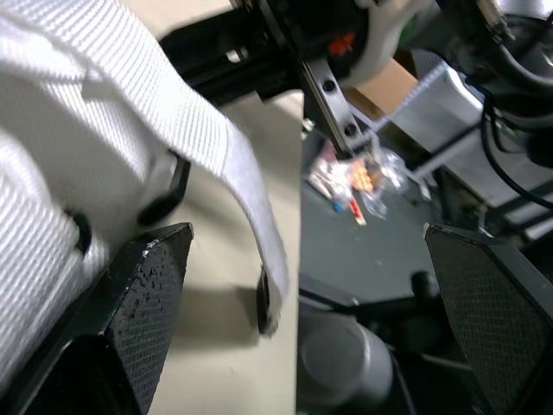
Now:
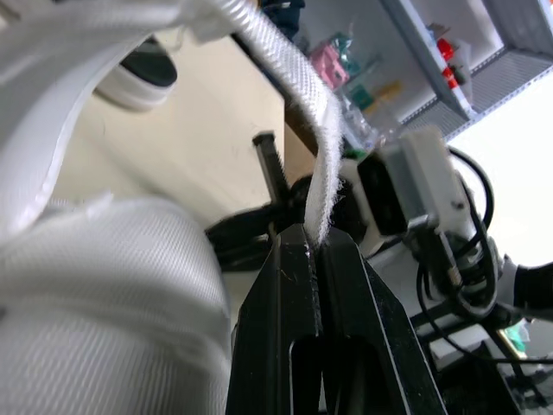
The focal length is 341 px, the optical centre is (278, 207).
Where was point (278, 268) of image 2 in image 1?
on the gripper
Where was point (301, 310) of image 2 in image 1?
on the gripper
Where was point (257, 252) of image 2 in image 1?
[232, 86]
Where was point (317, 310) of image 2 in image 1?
on the gripper
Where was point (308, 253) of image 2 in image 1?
on the gripper
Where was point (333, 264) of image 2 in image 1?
on the gripper
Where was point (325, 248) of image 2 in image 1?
on the gripper
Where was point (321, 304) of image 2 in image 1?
on the gripper
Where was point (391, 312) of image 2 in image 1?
on the gripper
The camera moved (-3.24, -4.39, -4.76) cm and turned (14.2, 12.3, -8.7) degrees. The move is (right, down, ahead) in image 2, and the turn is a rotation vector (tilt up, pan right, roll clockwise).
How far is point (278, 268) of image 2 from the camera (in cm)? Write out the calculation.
In image 1: it moves with the camera, so can't triangulate
Estimated depth ≈ 6.9 cm
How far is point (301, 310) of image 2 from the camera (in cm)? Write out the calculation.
In image 1: it moves with the camera, so can't triangulate
Estimated depth ≈ 6.0 cm
